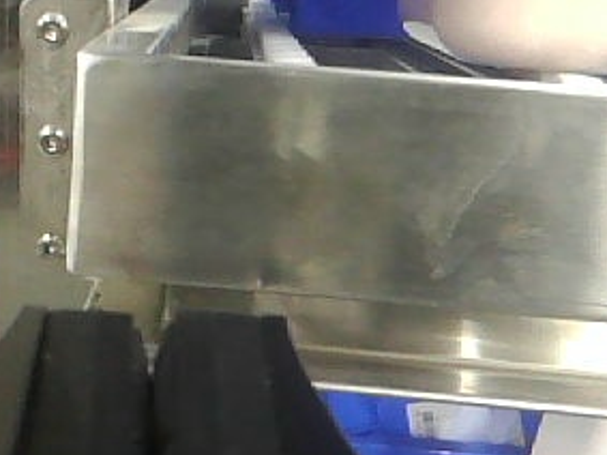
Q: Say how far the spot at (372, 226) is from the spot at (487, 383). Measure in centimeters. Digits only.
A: 6.5
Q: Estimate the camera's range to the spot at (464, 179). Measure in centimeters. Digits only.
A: 31.5
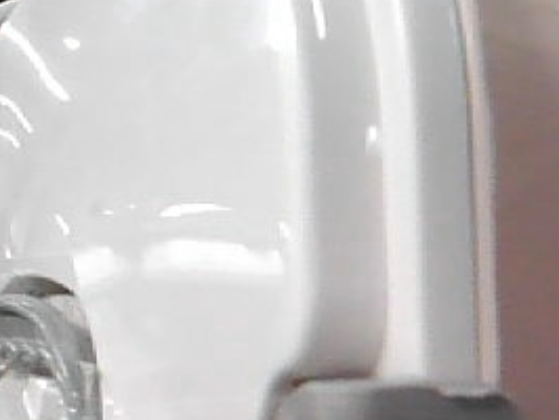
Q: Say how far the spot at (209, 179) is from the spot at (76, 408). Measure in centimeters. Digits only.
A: 6.5
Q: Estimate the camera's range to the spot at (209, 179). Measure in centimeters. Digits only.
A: 14.8
